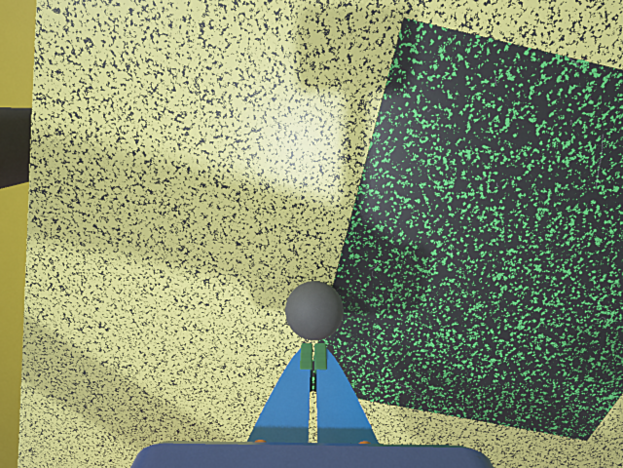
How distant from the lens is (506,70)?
0.590ft

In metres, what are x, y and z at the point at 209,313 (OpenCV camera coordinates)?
(-0.079, 0.062, 0.248)

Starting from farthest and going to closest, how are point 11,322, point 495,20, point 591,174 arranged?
point 11,322, point 591,174, point 495,20

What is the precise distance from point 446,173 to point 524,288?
0.349ft

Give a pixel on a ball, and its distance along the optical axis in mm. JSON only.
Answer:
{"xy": [313, 310], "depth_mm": 199}

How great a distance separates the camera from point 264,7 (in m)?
0.174

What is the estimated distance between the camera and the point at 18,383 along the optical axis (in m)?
1.370

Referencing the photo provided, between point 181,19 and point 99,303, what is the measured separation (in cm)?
20.9

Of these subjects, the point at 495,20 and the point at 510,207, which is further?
the point at 510,207

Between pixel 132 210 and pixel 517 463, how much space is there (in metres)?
0.399

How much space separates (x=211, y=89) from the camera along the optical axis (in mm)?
190

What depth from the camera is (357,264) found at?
0.227 m

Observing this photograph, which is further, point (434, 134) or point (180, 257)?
point (180, 257)

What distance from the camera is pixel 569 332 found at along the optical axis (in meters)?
0.242

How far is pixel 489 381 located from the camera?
261 millimetres

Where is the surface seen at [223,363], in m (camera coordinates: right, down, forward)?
(-0.074, 0.108, 0.266)

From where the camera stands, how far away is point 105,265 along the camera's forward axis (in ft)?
0.774

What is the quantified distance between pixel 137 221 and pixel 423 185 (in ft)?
0.642
